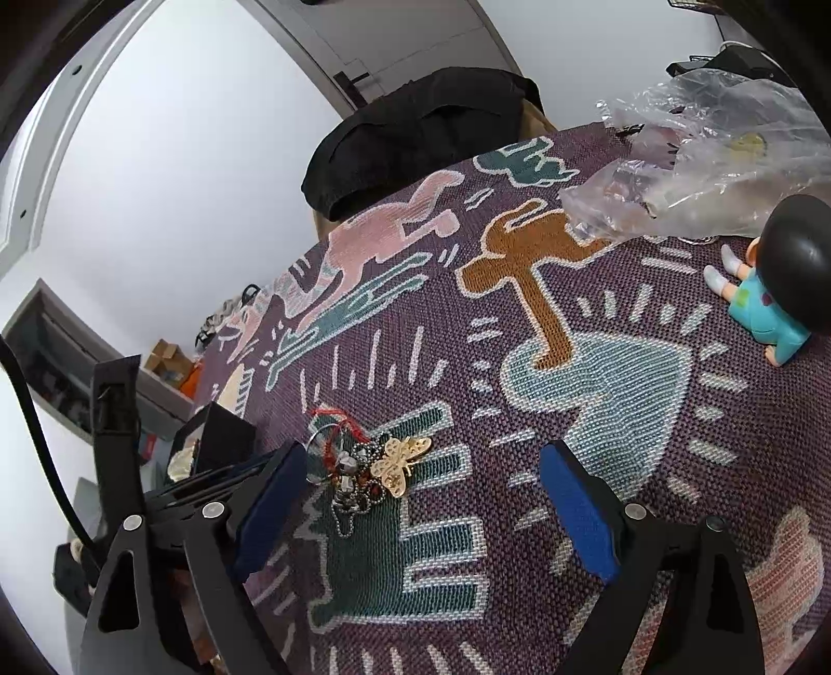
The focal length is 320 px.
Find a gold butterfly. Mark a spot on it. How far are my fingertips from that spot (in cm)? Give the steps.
Where the fingertips would meet: pixel (423, 445), depth ≈ 12.9 cm
Gold butterfly: pixel (399, 453), depth ≈ 18.9 cm
Forward = object depth − fingertip depth = 18.9 − 12.9 = 6.0 cm
Right of the fingertips ≈ -1.4 cm
Down from the fingertips ≈ 2.2 cm
Total distance = √(forward² + right² + down²) = √(6.0² + (-1.4)² + 2.2²) = 6.5 cm
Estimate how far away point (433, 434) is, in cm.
19.2
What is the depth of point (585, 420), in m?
0.15
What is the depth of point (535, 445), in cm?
15.5
